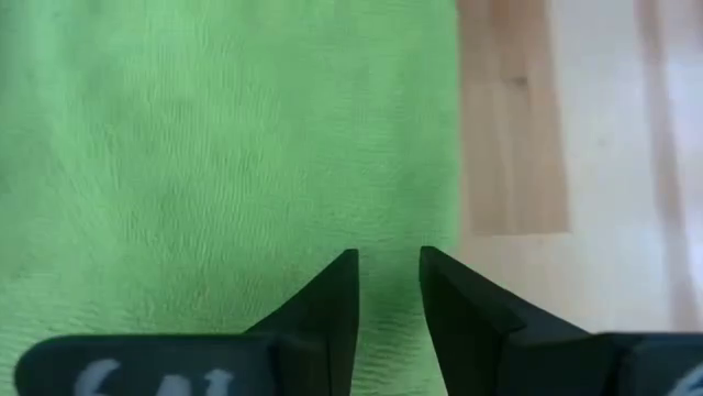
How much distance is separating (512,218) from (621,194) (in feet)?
0.151

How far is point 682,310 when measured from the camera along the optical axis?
135 mm

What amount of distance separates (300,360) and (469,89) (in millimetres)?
132

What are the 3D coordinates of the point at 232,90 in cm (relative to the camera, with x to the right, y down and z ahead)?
(-4.8, -4.4, 14.0)

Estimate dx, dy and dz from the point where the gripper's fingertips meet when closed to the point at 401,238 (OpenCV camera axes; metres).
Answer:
(0.007, -0.006, 0.023)

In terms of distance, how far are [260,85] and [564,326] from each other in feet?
0.419

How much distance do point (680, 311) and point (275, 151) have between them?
0.167 meters

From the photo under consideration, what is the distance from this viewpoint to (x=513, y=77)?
5.71 inches

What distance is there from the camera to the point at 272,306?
13.1 cm

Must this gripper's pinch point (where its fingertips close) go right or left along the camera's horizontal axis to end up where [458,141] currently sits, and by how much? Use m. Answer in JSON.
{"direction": "right", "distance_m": 0.031}

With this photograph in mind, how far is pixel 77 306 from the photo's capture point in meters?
0.129

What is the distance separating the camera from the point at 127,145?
137 mm

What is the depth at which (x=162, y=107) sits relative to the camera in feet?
0.455

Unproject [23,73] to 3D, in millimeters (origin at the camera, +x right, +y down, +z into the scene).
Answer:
(-130, -50, 138)

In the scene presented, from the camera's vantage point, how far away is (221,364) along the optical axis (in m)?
0.035

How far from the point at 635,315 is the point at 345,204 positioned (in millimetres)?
118

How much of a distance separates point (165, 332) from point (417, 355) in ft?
0.301

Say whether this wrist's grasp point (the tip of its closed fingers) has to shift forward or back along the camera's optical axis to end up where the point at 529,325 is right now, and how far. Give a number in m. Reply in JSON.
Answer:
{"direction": "back", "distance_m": 0.050}

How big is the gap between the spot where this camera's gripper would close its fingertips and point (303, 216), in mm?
41

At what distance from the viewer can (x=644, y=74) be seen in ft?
0.482

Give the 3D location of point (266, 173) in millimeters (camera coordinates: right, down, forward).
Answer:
(-34, -11, 137)

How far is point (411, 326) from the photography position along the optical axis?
0.127 metres
